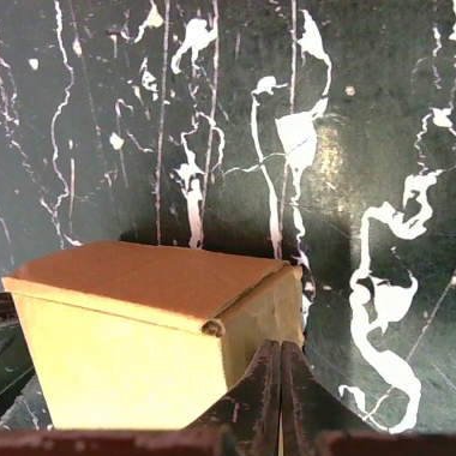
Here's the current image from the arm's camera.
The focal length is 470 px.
Lateral offset direction of the cardboard located at (143, 333) relative to the TCP: left or right? Reply in plain English.

It's left for the cardboard located at (143, 333).

